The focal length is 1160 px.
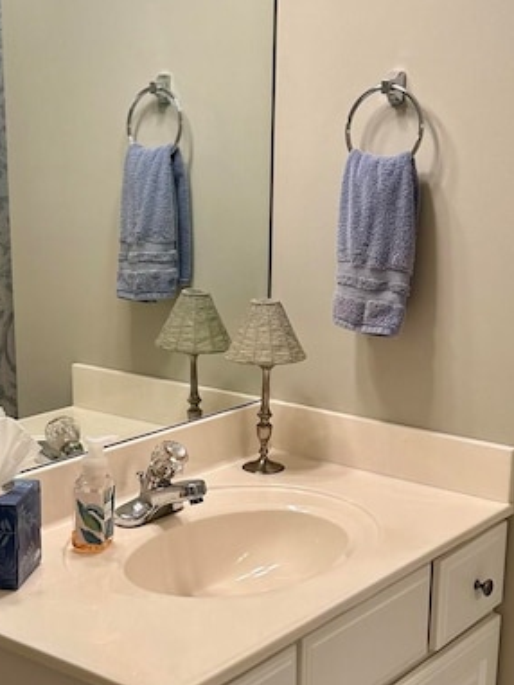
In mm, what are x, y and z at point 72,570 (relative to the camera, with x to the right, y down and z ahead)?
(-279, 346, 1729)

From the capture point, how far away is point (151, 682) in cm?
139

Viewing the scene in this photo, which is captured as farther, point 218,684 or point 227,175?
point 227,175

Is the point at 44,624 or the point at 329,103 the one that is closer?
the point at 44,624

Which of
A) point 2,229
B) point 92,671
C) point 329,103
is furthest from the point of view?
point 329,103

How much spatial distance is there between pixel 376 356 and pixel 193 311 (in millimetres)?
363

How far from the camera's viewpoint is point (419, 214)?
212 centimetres

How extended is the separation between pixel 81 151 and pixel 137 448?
535 millimetres

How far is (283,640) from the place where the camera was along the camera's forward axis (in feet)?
5.01

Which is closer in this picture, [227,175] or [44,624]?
[44,624]

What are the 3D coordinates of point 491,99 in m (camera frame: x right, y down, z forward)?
(0.40, -0.41, 2.02)

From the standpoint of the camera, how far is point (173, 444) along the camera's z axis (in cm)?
203

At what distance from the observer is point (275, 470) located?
2.24m

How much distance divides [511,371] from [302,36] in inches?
29.5

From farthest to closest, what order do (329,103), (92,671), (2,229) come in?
(329,103) > (2,229) > (92,671)

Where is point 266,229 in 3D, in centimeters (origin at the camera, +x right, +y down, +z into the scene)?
(2, -23, 234)

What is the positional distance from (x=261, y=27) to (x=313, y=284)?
0.50 m

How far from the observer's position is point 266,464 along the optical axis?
2.24 metres

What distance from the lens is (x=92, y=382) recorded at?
206cm

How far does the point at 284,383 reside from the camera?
2.36 metres

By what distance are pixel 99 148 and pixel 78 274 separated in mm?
226

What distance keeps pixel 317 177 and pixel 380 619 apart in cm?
90

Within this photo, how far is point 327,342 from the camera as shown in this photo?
2288 mm
